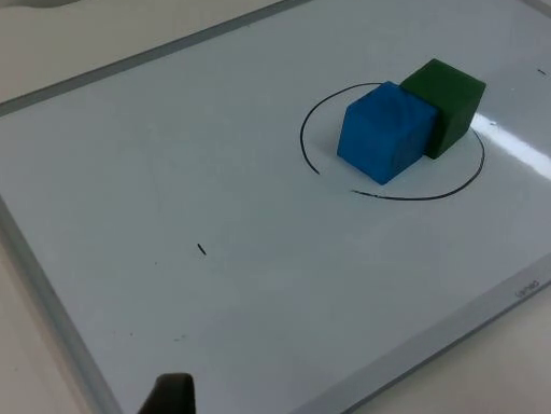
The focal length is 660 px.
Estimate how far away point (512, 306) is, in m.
0.452
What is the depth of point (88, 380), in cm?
41.7
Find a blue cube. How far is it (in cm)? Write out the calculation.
Position in the image: (386, 124)
Edges: (361, 171), (407, 93)
Size in pixels = √((407 − 361)² + (171 − 93)²) = 91 px
Physical size ≈ 6.8 cm
Depth = focal length × physical size ÷ size in pixels = 660 × 6.8 ÷ 91 = 49.3 cm
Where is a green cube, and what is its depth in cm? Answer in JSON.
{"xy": [454, 92], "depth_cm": 51.4}
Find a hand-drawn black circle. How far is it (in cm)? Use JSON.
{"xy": [447, 194], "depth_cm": 51.7}
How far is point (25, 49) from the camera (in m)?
0.650
